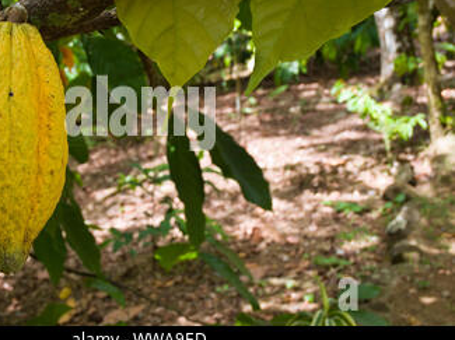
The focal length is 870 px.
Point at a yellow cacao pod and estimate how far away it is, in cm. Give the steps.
Pixel: (7, 140)
Opposite edges: (4, 272), (10, 23)
Size in the image = √((10 − 4)² + (272 − 23)²) = 249 px
Physical size ≈ 18.2 cm
Distance = focal length × physical size / size in the image = 870 × 18.2 / 249 = 63.6 cm
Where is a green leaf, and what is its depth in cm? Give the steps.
Pixel: (188, 182)
Opposite edges: (172, 116), (200, 242)
Size in the image = √((200 − 172)² + (242 − 116)²) = 129 px
Physical size ≈ 17.5 cm
Distance = focal length × physical size / size in the image = 870 × 17.5 / 129 = 118.0 cm
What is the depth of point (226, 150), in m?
1.24
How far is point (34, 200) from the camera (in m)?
0.64
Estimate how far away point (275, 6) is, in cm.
67.2
